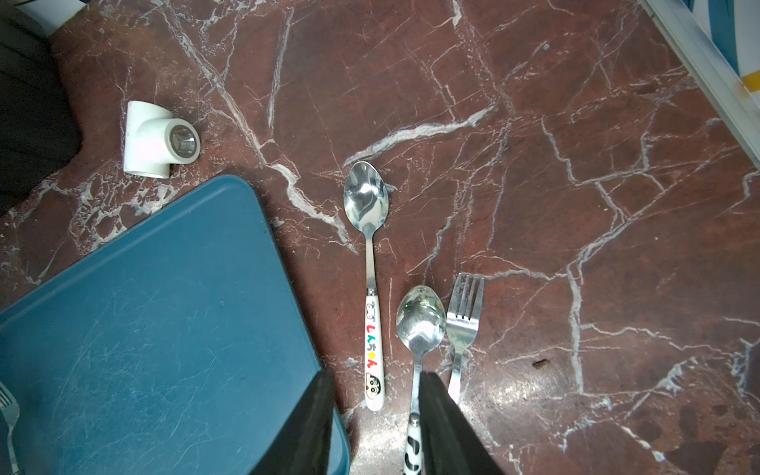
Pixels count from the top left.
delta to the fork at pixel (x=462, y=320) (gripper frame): right: 7 centimeters, down: 6 centimeters, forward: 9 centimeters
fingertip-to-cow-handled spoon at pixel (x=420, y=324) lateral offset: right: 3 centimeters
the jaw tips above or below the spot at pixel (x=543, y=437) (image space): above
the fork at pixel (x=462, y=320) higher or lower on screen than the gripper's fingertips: higher
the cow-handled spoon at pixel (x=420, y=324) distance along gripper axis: 8 centimeters
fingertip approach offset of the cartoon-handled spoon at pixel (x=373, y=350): 9 centimeters
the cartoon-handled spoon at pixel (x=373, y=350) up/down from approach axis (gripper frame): down: 8 centimeters
